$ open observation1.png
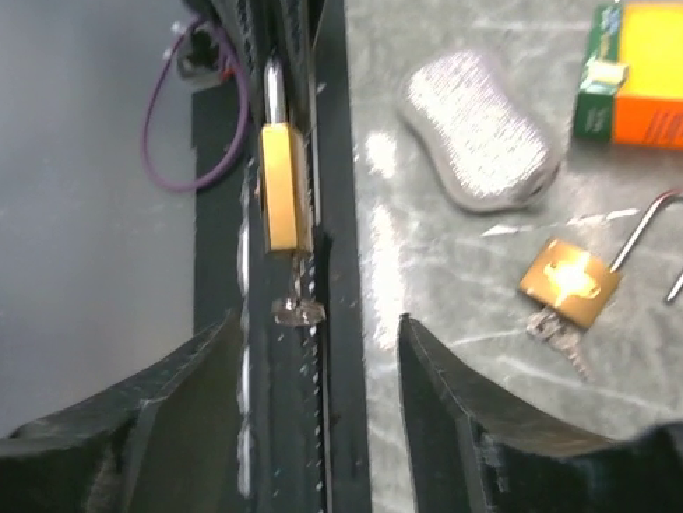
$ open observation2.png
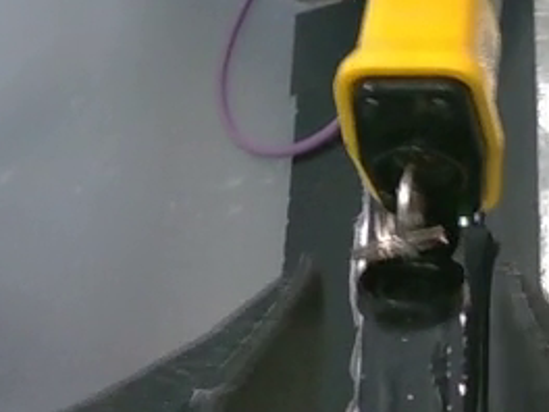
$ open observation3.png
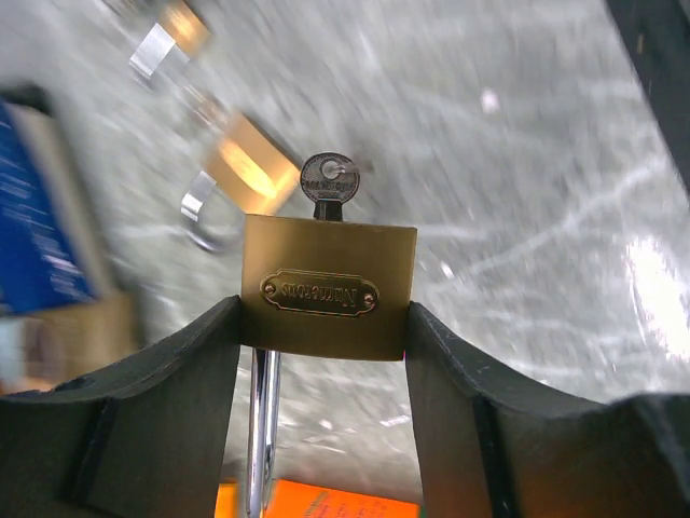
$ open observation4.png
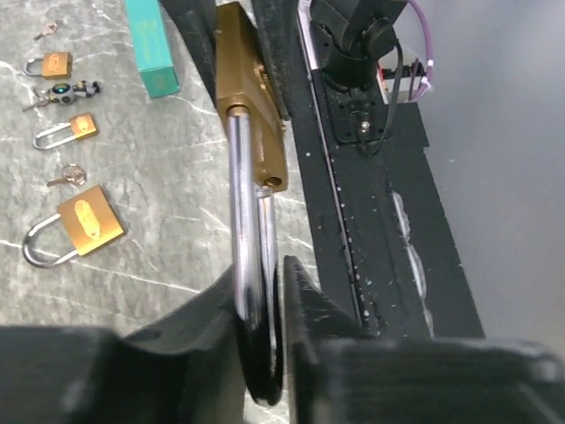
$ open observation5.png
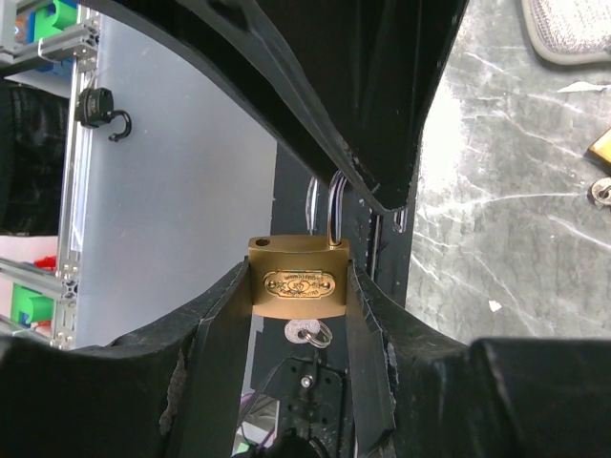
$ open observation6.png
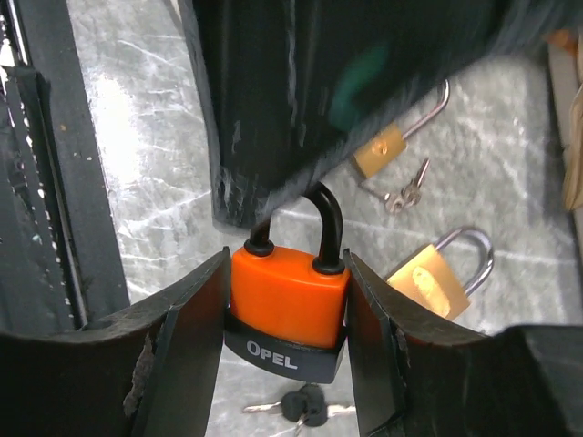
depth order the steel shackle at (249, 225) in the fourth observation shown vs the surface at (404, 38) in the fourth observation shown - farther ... the surface at (404, 38) in the fourth observation shown
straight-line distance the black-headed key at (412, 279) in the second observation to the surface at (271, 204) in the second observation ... 37 cm
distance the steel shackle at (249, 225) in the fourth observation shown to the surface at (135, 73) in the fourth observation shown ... 48 cm
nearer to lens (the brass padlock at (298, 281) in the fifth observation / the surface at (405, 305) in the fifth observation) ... the brass padlock at (298, 281) in the fifth observation
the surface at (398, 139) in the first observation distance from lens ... 48 cm
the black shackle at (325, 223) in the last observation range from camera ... 12 cm
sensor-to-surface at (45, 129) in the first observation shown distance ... 63 cm
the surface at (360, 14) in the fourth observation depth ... 38 cm
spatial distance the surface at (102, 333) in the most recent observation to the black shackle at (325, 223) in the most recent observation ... 7 cm
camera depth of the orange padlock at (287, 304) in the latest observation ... 12 cm
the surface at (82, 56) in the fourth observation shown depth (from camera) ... 53 cm
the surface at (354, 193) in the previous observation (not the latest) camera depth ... 37 cm
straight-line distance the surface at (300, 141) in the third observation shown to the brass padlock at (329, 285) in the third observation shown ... 19 cm
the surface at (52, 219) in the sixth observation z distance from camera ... 26 cm
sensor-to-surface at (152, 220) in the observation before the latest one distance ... 52 cm
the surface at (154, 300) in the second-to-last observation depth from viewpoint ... 51 cm
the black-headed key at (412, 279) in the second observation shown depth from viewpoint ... 16 cm
